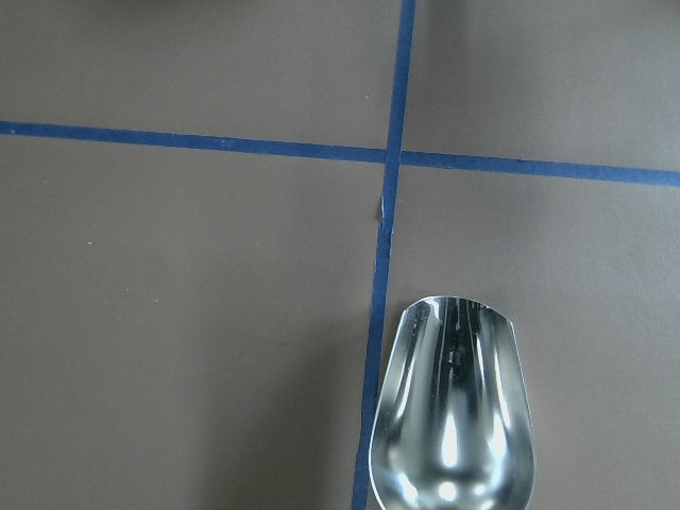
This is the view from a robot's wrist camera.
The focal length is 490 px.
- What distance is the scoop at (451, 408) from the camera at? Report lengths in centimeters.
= 31.2
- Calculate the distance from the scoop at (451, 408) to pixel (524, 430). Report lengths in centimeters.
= 4.6
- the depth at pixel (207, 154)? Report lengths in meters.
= 0.360
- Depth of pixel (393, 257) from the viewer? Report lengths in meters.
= 0.343
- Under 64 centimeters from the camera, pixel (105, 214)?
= Yes.
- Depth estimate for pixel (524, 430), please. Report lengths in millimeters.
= 305
